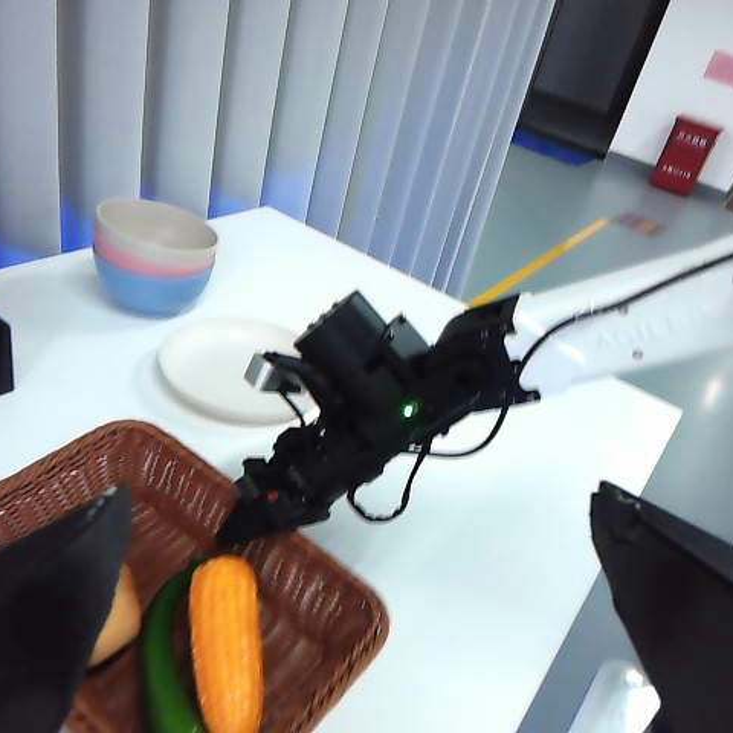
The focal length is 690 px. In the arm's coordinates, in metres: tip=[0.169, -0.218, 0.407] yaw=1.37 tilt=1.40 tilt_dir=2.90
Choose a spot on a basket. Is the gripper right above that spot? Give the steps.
Basket: pixel (319, 597)
Spot straight below the gripper: below the picture
Gap right in the picture ≈ 0.040 m
Gap up in the picture ≈ 0.270 m
Picture right, in the arm's axes = (cos(yaw), sin(yaw)) = (cos(1.37), sin(1.37)) = (0.199, 0.980)
Picture up, in the arm's axes = (-sin(yaw), cos(yaw)) = (-0.980, 0.199)
Move = gap right × picture right + gap up × picture up = 0.040 × (0.199, 0.980) + 0.270 × (-0.980, 0.199) = (-0.257, 0.093) m
Target = tip + move = (0.169, -0.218) + (-0.257, 0.093) = (-0.088, -0.125) m
Distance to move = √((-0.257)² + 0.093²) = 0.273 m
Lined up (within 0.02 m)? 0.273 ≥ 0.02, so no
